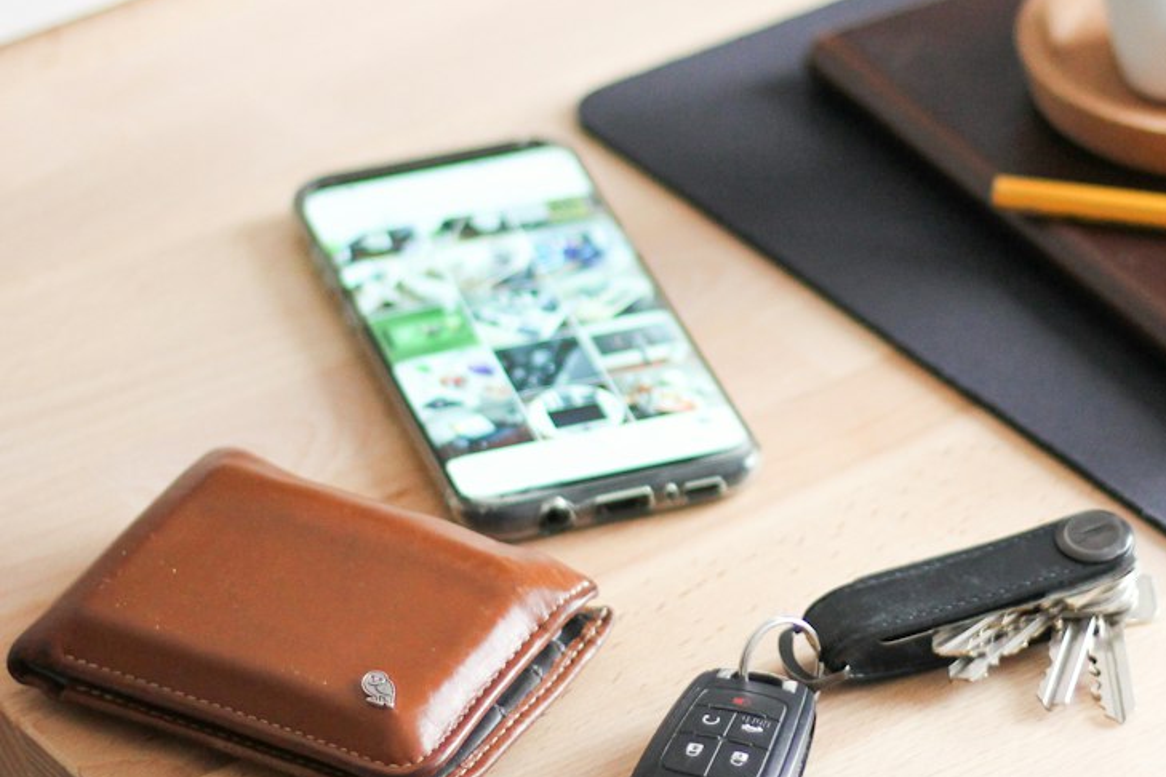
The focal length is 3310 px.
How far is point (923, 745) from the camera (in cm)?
77.0
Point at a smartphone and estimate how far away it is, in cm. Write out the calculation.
Position in the image: (525, 338)
Edge pixels: (355, 171), (685, 501)
Span in pixels = √((685 − 355)² + (501 − 171)²) = 467 px
Physical span ≈ 12.2 cm
Distance from the camera = focal length × physical span / span in pixels = 3310 × 12.2 / 467 = 86.5 cm
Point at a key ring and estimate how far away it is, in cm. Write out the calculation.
Position in the image: (787, 649)
Edge pixels: (750, 633), (826, 672)
Span in pixels = √((826 − 750)² + (672 − 633)²) = 85 px
Physical span ≈ 2.0 cm
Distance from the camera = focal length × physical span / span in pixels = 3310 × 2.0 / 85 = 77.9 cm
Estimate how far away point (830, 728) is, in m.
0.775
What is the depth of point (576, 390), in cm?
85.0
